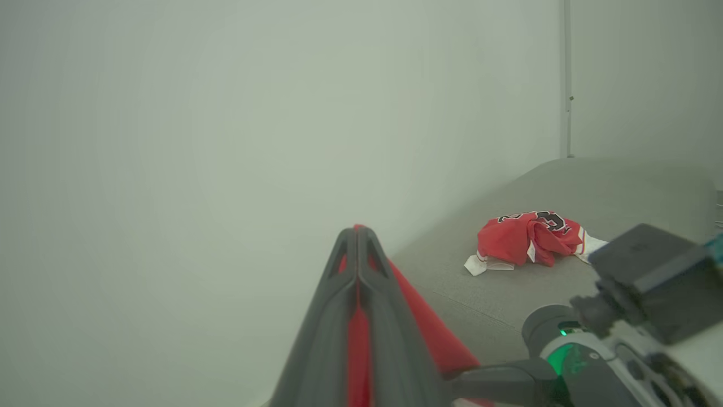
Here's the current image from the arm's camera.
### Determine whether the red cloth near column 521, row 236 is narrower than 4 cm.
no

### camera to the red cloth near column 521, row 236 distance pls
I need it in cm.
50.5 cm

